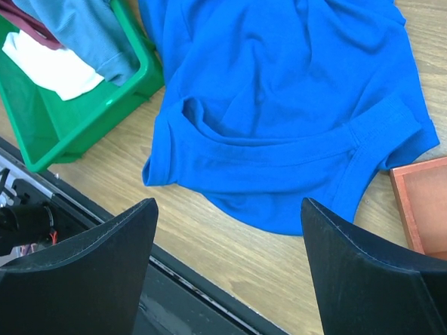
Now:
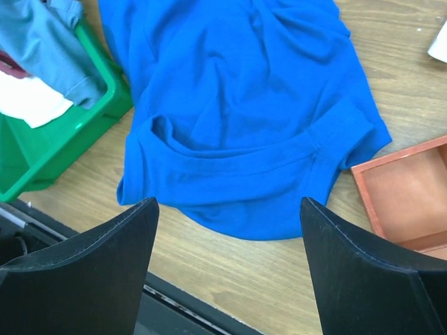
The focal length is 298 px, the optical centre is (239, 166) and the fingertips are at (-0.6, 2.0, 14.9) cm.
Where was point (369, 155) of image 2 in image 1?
[412, 157]
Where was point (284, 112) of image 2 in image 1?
[322, 104]
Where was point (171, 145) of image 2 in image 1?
[201, 129]
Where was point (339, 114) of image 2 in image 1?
[385, 110]
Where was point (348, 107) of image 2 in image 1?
[395, 104]
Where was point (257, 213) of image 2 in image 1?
[285, 206]
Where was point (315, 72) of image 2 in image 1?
[362, 63]
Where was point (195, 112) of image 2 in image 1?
[228, 96]
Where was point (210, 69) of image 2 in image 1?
[246, 52]
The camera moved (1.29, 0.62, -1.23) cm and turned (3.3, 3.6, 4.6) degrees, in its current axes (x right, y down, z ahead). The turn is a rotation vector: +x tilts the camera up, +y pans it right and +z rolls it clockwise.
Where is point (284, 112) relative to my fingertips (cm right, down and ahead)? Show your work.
Match in image 1: (322, 104)
Lens distortion: small
Corrected for the turn = (322, 104) rotated by (-3.3, -3.6, -4.6) degrees = (297, 117)
Disparity in x = 297 - 284 = 13 px
Pixels from centre = 297 - 239 = 58 px
Depth = (focal length · move right - pixels from centre · move ahead) / disparity = (298 · 1.29 - 58 · (-1.23)) / 13 = (384.42 - (-71.34)) / 13 = 455.76 / 13 = 35.1 cm
Right of the camera = (x - centre x) · depth / focal length = (284 - 239) · 35.1 / 298 = 5.3 cm
Down from the camera = (y - centre y) · depth / focal length = (112 - 166) · 35.1 / 298 = -6.4 cm
From the fingertips = (right, down, depth) - fingertips = (5.3, -6.4, 35.1) - (-0.6, 2.0, 14.9) = (5.9, -8.4, 20.2) cm
Would closing now pinch that exact spot? no
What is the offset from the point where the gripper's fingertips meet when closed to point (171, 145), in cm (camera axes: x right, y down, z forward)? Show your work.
Match in image 1: (201, 129)
Lens distortion: small
Corrected for the turn = (201, 129) rotated by (-3.3, -3.6, -4.6) degrees = (180, 150)
Disparity in x = 180 - 171 = 9 px, too small to triangulate
Estimated depth ≈ 34.5 cm
Right of the camera = (x - centre x) · depth / focal length = (171 - 239) · 34.5 / 298 = -7.9 cm
Down from the camera = (y - centre y) · depth / focal length = (145 - 166) · 34.5 / 298 = -2.4 cm
From the fingertips = (right, down, depth) - fingertips = (-7.9, -2.4, 34.5) - (-0.6, 2.0, 14.9) = (-7.3, -4.4, 19.6) cm
Would closing now pinch that exact spot? no
